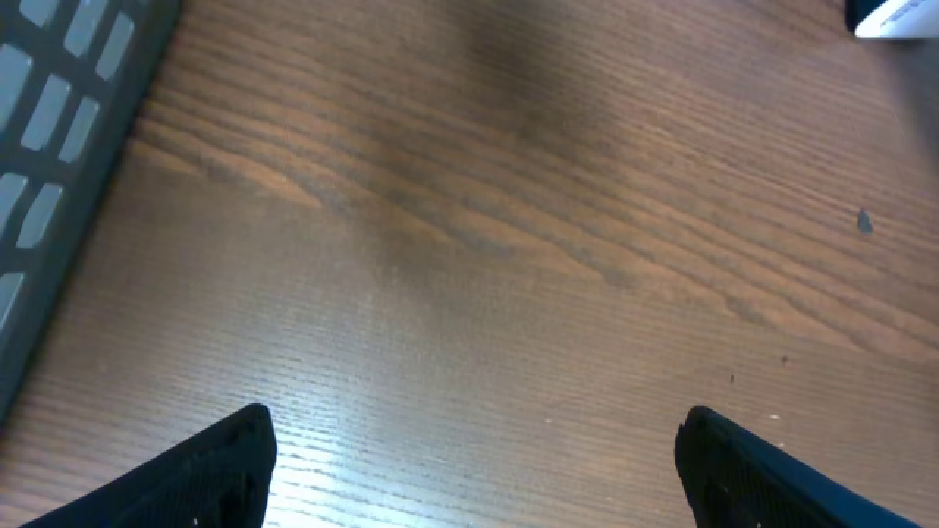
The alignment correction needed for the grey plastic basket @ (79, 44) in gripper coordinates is 5.4 in left and 2.7 in up.
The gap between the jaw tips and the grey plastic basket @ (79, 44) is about 7.5 in.
